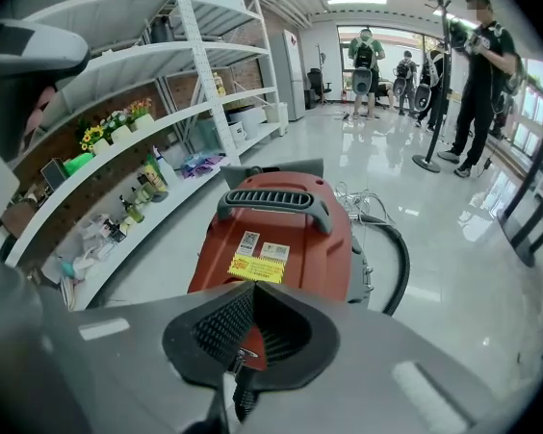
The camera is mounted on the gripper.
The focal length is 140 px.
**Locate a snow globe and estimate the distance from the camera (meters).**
I can't tell, because I don't see any snow globe.

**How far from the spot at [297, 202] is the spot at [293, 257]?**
0.057m

